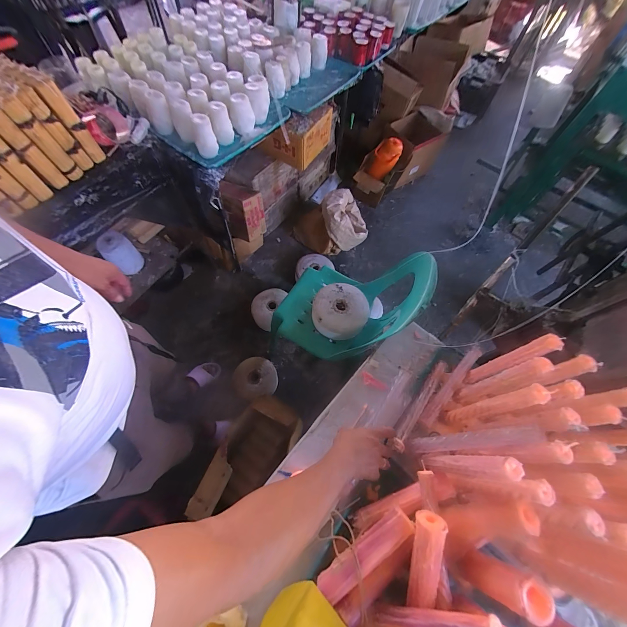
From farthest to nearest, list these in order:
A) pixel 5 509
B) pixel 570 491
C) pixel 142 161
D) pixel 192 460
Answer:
pixel 192 460 → pixel 142 161 → pixel 570 491 → pixel 5 509

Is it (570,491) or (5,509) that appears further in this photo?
(570,491)

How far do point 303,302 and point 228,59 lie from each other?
41.23 inches

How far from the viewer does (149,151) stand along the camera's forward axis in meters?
0.934

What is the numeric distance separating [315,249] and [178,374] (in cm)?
103.6

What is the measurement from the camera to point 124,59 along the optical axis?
3.479 feet

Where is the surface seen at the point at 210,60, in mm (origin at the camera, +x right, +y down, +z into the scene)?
(-416, -1017, 1114)

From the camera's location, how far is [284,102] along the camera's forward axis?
3.939 feet

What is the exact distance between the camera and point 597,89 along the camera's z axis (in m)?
1.199

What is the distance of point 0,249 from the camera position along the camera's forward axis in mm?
225

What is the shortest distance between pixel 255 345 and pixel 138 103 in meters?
1.087

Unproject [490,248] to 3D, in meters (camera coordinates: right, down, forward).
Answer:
(1.098, -0.402, 1.719)

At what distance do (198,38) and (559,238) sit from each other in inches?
90.73

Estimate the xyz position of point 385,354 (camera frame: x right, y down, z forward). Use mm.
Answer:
(196, 112, 755)

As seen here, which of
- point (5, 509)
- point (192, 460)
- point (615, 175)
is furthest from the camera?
point (615, 175)

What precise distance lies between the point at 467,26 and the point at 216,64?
171.5 cm

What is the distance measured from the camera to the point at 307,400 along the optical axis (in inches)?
52.59

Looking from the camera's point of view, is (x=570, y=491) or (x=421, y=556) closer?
(x=570, y=491)

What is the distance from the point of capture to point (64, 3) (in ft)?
5.274

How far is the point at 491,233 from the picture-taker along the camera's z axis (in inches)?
72.87

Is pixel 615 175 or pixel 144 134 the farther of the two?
pixel 615 175

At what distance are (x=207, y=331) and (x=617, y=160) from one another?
2.156 meters

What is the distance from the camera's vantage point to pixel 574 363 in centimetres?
49.4
